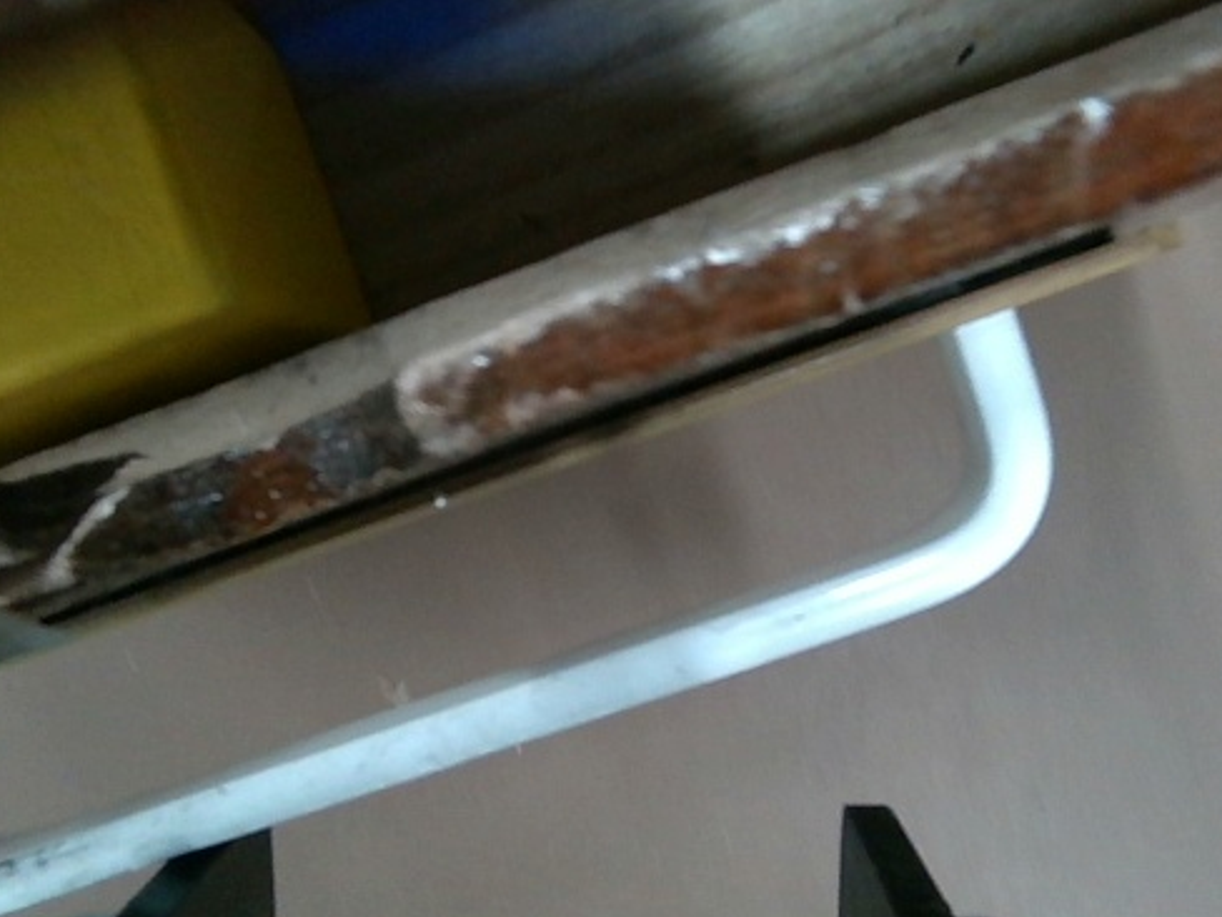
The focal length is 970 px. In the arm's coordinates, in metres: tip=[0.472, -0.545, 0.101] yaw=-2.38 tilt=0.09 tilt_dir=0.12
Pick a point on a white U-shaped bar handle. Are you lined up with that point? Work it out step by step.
White U-shaped bar handle: at (562, 690)
Spot straight below the gripper: (608, 698)
Error right in the image: about 0.005 m, after correcting for the viewing angle (in raw pixels, the point is left of the landing spot)
Error up in the image: about 0.034 m
Image right, in the arm's axes = (cos(yaw), sin(yaw)) = (cos(-2.38), sin(-2.38)) = (-0.724, -0.690)
Image up, in the arm's axes = (-sin(yaw), cos(yaw)) = (0.690, -0.724)
Move = error right * image right + error up * image up = 0.005 * (-0.724, -0.690) + 0.034 * (0.690, -0.724) = (0.020, -0.028) m
New position = tip + move = (0.472, -0.545) + (0.020, -0.028) = (0.492, -0.573) m
Distance to move = sqrt(0.020^2 + (-0.028)^2) = 0.034 m
Lined up (within 0.02 m)? 0.034 >= 0.02, so no
